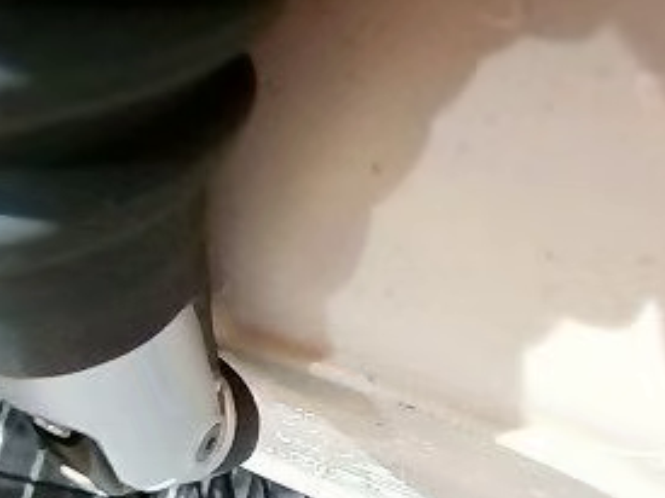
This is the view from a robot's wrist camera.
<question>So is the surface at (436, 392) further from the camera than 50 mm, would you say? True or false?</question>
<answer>True</answer>
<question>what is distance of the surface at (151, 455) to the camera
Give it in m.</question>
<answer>Roughly 0.124 m</answer>
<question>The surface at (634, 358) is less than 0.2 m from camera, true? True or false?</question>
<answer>True</answer>
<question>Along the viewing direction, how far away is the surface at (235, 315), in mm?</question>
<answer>Roughly 123 mm</answer>
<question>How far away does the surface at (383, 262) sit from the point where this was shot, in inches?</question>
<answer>Roughly 4.3 in</answer>
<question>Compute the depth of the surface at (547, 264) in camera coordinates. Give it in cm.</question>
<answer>Roughly 10.3 cm</answer>
